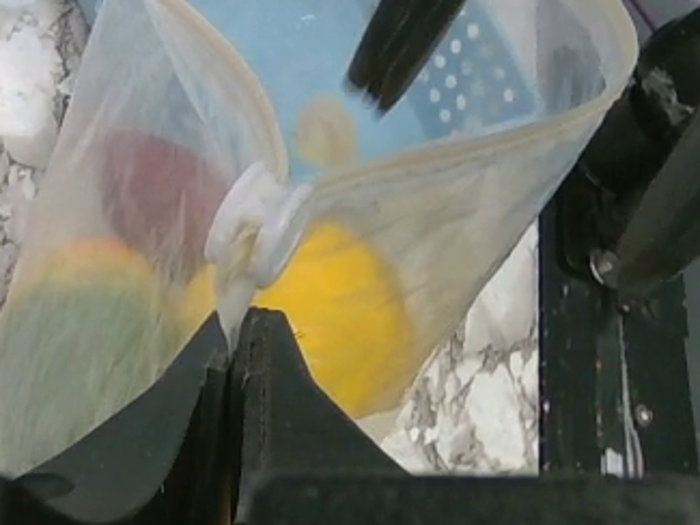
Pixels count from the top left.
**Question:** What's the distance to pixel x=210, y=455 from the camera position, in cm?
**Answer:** The range from the camera to pixel x=210, y=455 is 8 cm.

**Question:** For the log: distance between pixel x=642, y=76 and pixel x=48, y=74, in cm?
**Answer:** The distance of pixel x=642, y=76 from pixel x=48, y=74 is about 35 cm.

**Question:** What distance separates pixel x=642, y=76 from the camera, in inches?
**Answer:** Measured from the camera, pixel x=642, y=76 is 21 in away.

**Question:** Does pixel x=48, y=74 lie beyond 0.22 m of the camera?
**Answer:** yes

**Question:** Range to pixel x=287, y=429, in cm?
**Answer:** The estimated depth of pixel x=287, y=429 from the camera is 9 cm.

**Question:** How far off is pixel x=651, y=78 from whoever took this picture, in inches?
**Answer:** In camera coordinates, pixel x=651, y=78 has a depth of 21 in.

